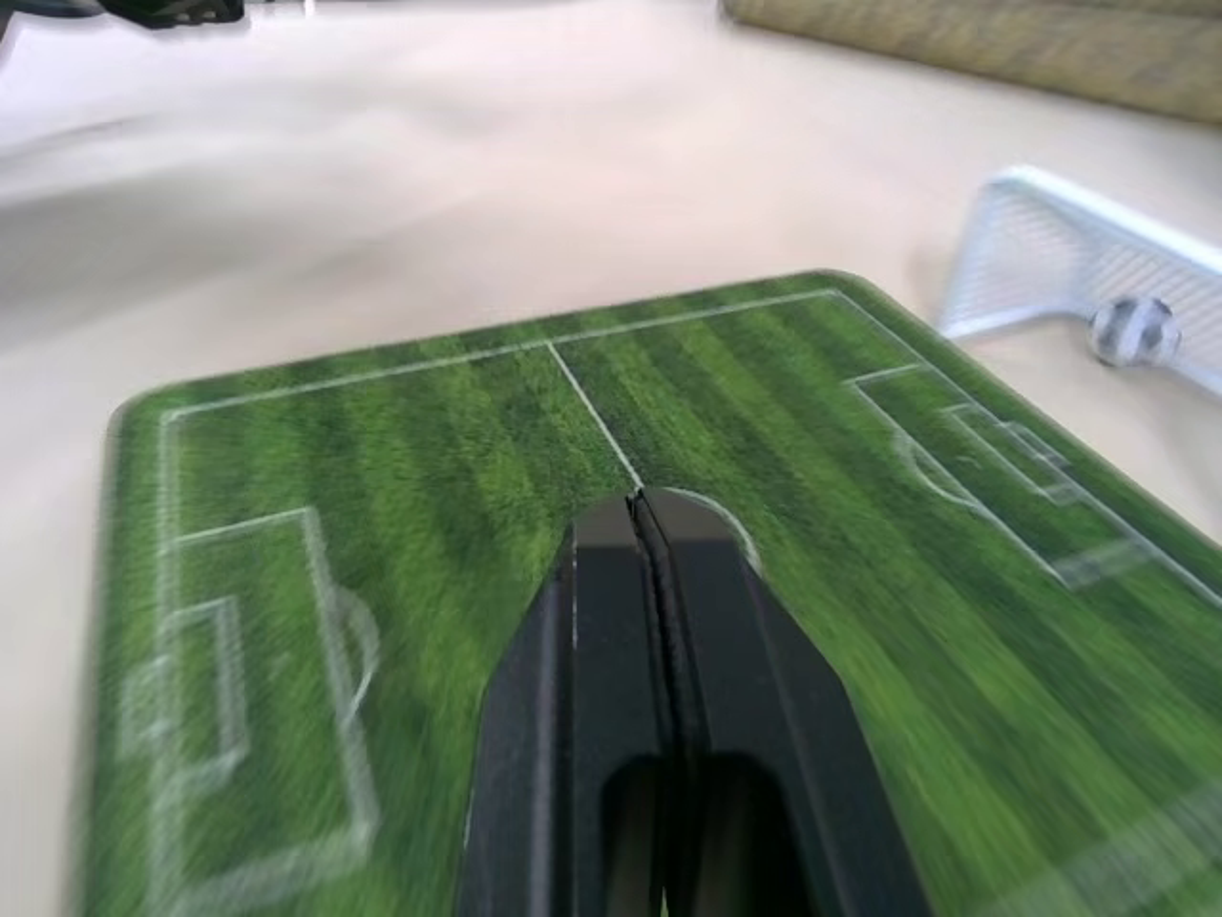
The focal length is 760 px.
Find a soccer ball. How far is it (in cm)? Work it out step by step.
Location: (1135, 331)
Endpoints: (1135, 297), (1135, 365)
Size in pixels = 365 - 297 = 68 px
True size ≈ 2.1 cm
Depth = focal length · true size / size in pixels = 760 · 2.1 / 68 = 23.5 cm
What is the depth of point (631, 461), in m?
0.166
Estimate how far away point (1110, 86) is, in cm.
43.4
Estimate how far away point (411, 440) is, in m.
0.165
